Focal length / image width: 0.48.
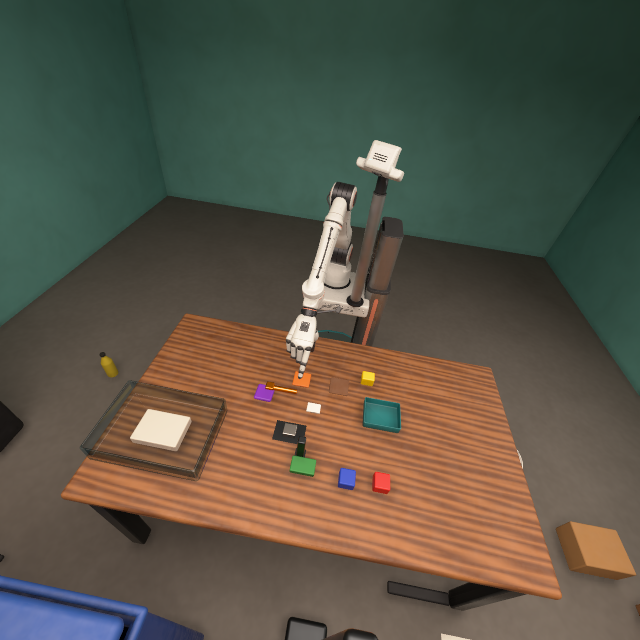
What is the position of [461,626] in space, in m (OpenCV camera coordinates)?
(0.658, 1.425, 1.495)

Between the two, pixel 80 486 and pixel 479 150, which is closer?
pixel 80 486

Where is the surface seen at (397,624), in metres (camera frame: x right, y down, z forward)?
(0.356, 1.399, 1.477)

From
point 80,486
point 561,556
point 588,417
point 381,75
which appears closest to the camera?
point 80,486

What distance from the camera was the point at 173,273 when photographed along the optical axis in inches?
125.06

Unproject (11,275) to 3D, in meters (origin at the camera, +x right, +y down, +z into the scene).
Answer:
(-2.397, -0.346, 2.498)

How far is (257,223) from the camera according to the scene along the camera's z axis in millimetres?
4087

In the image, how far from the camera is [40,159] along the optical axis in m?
2.565

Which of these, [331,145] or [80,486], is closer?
[80,486]

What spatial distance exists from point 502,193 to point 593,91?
3.577 feet

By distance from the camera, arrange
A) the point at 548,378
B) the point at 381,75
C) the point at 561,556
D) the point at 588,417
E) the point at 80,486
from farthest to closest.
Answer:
1. the point at 381,75
2. the point at 548,378
3. the point at 588,417
4. the point at 561,556
5. the point at 80,486

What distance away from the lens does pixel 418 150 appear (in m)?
3.591

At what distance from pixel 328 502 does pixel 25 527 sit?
1.599 m

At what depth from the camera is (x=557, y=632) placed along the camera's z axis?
151.4 cm

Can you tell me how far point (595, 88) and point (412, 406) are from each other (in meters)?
3.705

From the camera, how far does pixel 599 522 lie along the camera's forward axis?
6.202ft

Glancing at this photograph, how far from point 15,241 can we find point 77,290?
54.7cm

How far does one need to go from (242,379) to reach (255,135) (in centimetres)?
331.3

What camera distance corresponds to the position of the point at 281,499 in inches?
45.30

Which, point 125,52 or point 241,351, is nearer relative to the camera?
point 241,351

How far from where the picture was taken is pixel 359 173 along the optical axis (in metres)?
3.845

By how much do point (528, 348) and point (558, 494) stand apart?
1.308 m

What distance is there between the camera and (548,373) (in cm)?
271.6
